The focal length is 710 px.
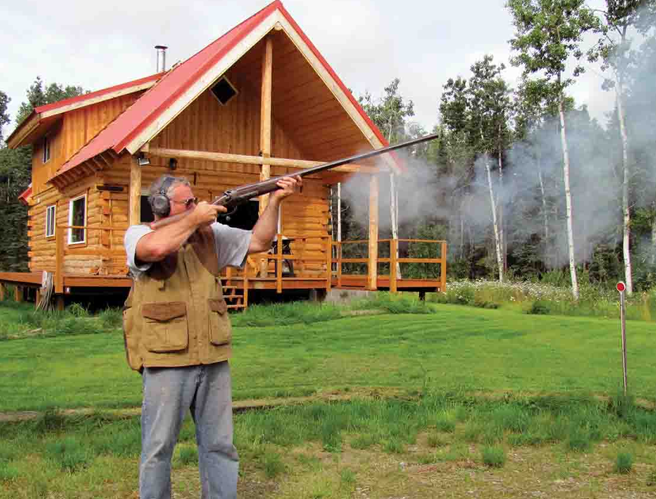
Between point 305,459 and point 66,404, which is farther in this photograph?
point 66,404

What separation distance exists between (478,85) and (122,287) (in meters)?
33.1

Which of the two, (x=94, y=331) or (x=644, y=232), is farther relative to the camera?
(x=644, y=232)

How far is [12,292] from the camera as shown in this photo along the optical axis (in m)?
20.4

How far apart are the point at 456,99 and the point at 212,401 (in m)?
41.2

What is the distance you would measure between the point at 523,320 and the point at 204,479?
973 cm

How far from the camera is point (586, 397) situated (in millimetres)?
6460

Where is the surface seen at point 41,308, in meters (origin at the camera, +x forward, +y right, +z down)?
(13.24, -5.36, 1.10)

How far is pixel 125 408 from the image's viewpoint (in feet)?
20.0

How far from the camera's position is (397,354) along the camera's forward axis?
907 centimetres

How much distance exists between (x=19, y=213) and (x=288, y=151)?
30.5 m

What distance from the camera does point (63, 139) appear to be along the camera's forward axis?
18267 mm

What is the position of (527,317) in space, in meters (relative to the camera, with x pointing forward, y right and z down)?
(13.40, 3.74, 1.27)

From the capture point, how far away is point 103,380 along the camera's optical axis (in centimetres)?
739

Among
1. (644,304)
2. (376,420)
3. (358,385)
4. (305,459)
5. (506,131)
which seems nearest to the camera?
(305,459)

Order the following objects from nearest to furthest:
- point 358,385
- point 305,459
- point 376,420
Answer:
point 305,459 < point 376,420 < point 358,385

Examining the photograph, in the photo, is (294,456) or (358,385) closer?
(294,456)

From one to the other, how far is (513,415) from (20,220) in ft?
135

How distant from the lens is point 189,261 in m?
3.59

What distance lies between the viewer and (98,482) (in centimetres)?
429

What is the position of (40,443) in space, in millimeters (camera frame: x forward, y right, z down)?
(5024, -2051, 1381)

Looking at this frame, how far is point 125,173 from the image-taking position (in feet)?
50.6

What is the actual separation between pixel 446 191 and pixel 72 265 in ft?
120
